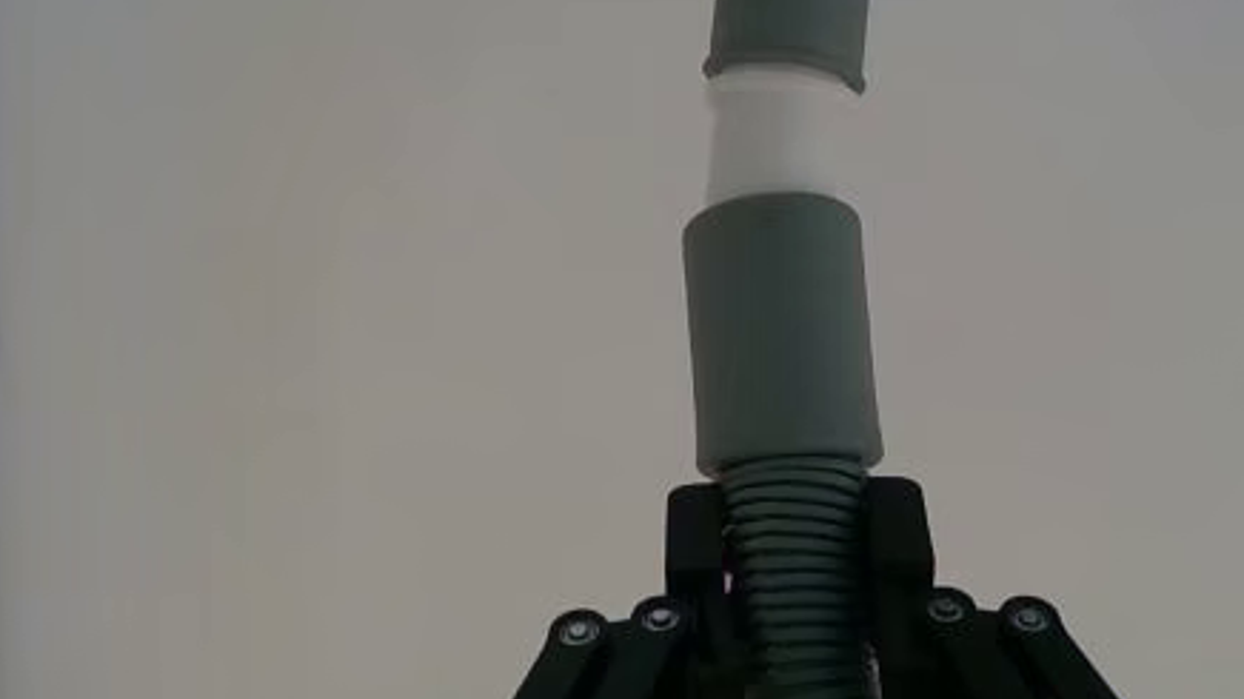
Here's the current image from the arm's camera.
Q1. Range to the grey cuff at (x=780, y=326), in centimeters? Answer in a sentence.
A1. Seen from the camera, the grey cuff at (x=780, y=326) lies at a depth of 16.5 cm.

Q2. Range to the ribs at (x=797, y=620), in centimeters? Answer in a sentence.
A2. Seen from the camera, the ribs at (x=797, y=620) lies at a depth of 15.8 cm.

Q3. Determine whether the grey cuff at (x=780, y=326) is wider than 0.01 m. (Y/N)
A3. Y

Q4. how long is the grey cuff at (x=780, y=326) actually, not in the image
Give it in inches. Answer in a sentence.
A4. The estimate for the length of the grey cuff at (x=780, y=326) is 1.5 in.

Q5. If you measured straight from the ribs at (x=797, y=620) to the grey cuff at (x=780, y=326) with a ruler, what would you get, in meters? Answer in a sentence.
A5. Measured point to point, the ribs at (x=797, y=620) and the grey cuff at (x=780, y=326) are 0.042 m apart.

